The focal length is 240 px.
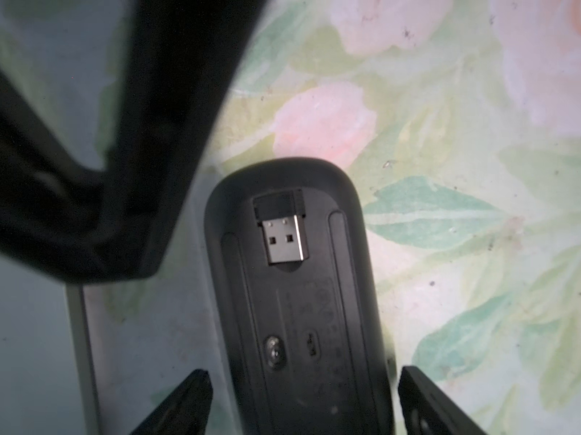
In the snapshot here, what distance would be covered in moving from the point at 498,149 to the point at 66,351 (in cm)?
17.7

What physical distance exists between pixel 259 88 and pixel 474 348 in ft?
0.41

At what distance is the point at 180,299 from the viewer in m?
0.10

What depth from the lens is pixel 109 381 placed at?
10.2cm

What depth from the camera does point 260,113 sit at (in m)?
0.09

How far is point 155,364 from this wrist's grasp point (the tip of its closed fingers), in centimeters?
6.2

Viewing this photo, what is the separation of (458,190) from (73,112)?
0.14m

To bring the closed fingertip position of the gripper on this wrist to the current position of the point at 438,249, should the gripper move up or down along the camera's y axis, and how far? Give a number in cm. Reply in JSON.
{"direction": "up", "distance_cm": 4.4}

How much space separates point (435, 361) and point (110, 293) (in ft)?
0.44

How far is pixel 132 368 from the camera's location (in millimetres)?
101

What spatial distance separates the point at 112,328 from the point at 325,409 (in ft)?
0.29

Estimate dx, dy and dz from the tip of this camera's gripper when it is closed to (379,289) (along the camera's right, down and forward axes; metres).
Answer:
(0.029, -0.029, 0.001)

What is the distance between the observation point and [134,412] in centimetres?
10.2

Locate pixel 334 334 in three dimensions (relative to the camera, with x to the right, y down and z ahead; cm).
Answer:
(1.2, 3.1, 6.7)

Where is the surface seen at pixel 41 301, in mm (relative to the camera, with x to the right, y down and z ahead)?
(-92, 29, 95)

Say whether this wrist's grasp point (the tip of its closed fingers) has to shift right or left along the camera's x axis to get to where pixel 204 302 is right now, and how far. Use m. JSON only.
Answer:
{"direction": "left", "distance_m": 0.040}

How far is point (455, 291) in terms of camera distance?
3.59 inches

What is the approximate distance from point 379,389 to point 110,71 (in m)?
0.13

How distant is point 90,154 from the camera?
0.10m

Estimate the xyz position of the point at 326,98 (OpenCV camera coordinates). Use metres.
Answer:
(0.014, -0.040, 0.091)

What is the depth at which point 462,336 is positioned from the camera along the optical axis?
92 millimetres

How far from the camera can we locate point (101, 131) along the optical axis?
96 millimetres
